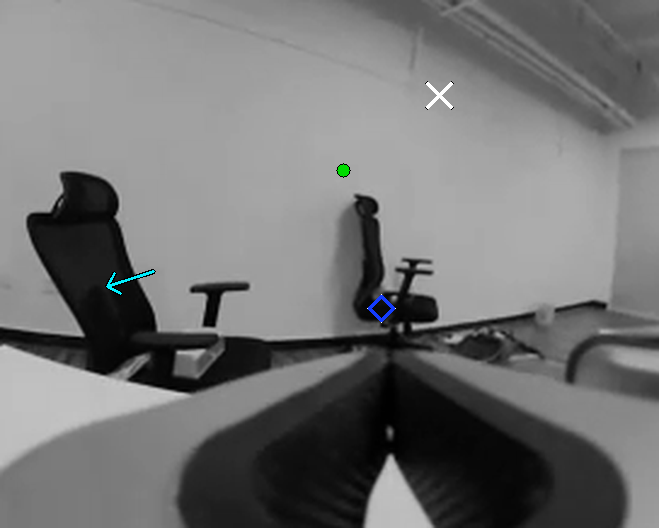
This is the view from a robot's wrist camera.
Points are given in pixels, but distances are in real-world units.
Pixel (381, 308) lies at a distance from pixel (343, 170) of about 3.1 ft.
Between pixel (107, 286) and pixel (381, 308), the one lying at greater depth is pixel (381, 308).
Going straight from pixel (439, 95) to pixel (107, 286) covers 8.6 ft.
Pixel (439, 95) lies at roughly 8.7 ft from the camera.
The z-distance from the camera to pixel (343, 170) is 8.0 ft.
